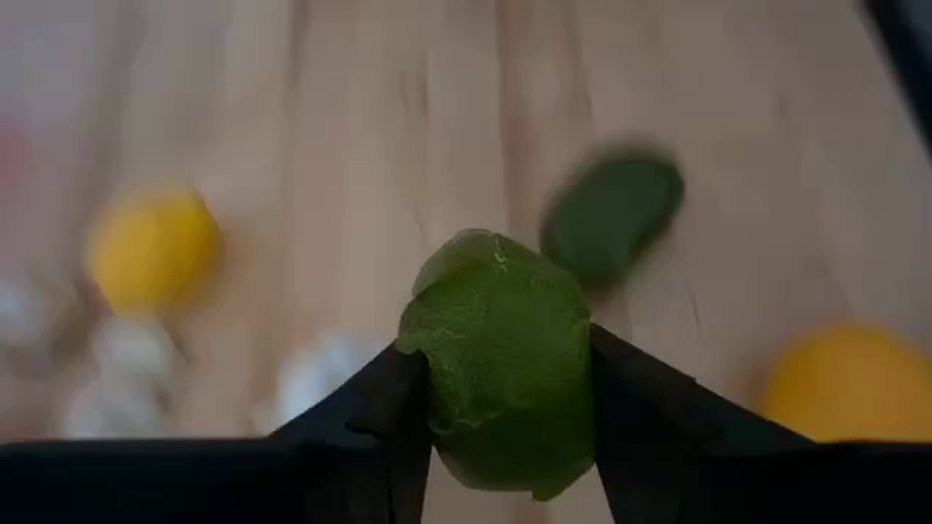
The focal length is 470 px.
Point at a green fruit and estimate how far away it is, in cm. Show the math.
Location: (497, 313)
Edges: (486, 232), (501, 489)
Span in pixels = √((501 - 486)² + (489 - 232)²) = 257 px
True span ≈ 5.3 cm
Distance = focal length · true span / span in pixels = 470 · 5.3 / 257 = 9.7 cm
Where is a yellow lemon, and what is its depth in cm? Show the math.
Location: (153, 249)
Edges: (98, 285), (210, 214)
Span in pixels = √((210 - 98)² + (285 - 214)²) = 133 px
True span ≈ 6.3 cm
Distance = focal length · true span / span in pixels = 470 · 6.3 / 133 = 22.3 cm
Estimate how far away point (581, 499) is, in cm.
19.7
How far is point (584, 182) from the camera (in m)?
0.201
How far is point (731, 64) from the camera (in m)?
0.255
